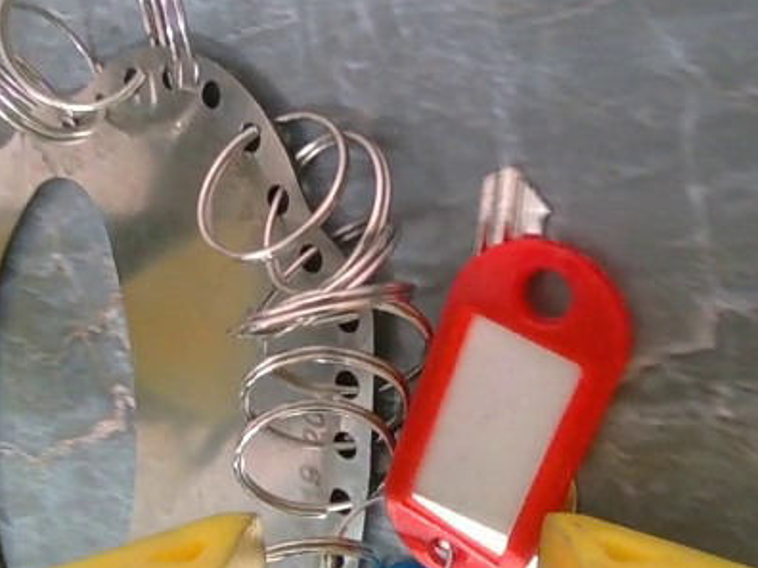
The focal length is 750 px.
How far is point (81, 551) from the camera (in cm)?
15.8
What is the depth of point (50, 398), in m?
0.153
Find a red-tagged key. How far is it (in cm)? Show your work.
Position in the image: (523, 368)
Edge pixels: (427, 360), (598, 428)
Apparent size = √((598 - 427)² + (428 - 360)²) = 184 px
True size ≈ 2.2 cm
Depth = focal length × true size / apparent size = 750 × 2.2 / 184 = 9.0 cm
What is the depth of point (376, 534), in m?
0.111
